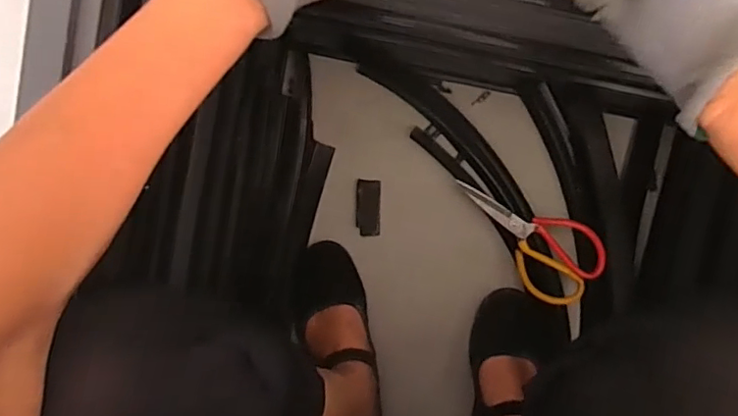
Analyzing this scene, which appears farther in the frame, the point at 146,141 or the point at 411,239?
the point at 411,239

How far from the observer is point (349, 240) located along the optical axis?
0.709 meters

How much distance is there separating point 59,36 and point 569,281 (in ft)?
1.987

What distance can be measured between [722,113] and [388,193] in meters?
0.448

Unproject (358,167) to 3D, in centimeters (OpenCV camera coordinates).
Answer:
(-1.3, -5.2, 70.1)

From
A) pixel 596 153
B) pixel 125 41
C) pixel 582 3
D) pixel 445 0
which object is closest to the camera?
pixel 125 41

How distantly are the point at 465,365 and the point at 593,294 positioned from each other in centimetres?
18.5

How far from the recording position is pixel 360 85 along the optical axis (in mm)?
688

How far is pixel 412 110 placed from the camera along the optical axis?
0.695m

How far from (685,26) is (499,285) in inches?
17.50

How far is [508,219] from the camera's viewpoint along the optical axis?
2.203 ft

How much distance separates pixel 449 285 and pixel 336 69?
1.006 ft

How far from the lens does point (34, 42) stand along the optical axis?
1.047ft

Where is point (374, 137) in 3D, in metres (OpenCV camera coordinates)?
(0.007, -0.090, 0.699)

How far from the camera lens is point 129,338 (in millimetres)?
340

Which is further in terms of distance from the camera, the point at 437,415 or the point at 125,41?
the point at 437,415

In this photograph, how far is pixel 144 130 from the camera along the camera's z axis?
282 mm

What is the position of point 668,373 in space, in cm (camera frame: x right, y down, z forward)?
(17.3, 9.6, 31.6)

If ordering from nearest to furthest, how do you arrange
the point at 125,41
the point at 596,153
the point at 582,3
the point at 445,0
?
the point at 125,41 → the point at 582,3 → the point at 445,0 → the point at 596,153

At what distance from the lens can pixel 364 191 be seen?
0.705 metres

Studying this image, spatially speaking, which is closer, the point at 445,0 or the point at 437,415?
the point at 445,0

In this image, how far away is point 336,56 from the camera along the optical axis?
2.230 ft

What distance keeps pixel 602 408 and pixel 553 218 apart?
1.225 ft
